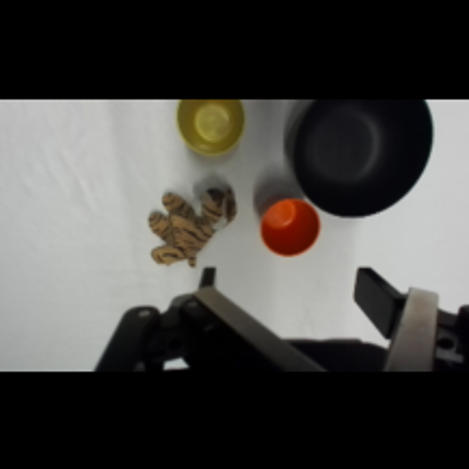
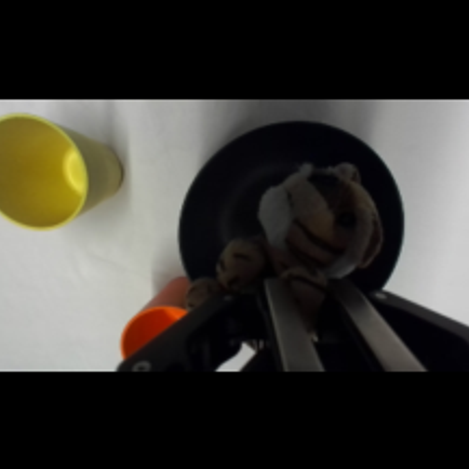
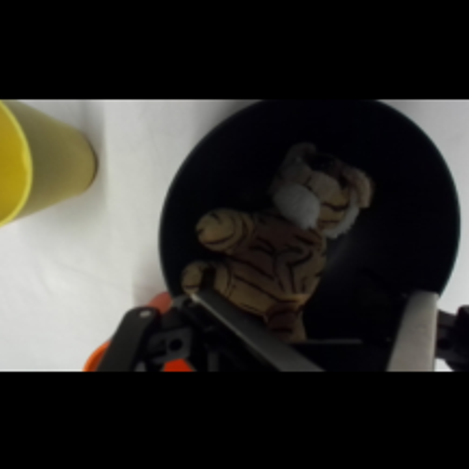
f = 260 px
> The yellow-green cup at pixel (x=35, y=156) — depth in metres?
0.135 m
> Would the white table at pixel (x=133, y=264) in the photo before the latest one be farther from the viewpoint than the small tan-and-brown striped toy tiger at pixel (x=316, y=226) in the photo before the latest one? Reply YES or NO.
YES
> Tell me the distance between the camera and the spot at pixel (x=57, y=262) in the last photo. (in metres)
0.228 m
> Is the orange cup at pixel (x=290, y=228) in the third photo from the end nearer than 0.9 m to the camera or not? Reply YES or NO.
YES
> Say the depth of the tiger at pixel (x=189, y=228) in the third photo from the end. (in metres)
0.354 m
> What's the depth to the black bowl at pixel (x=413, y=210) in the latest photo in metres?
0.173 m
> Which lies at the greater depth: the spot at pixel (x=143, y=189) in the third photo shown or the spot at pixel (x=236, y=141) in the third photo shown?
The spot at pixel (x=143, y=189) in the third photo shown
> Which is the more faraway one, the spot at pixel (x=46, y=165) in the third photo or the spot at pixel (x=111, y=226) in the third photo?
The spot at pixel (x=111, y=226) in the third photo
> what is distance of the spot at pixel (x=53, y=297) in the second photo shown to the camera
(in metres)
0.291 m
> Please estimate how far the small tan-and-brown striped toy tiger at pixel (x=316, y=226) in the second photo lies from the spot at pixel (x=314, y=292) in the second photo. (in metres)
0.030 m
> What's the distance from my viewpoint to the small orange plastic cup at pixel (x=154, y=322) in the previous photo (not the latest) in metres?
0.253 m
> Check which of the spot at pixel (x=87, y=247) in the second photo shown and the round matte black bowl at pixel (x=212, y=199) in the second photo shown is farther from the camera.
The spot at pixel (x=87, y=247) in the second photo shown
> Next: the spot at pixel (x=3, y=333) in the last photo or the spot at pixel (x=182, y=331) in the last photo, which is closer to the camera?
The spot at pixel (x=182, y=331) in the last photo
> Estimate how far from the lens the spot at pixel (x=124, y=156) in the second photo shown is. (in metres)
0.252 m
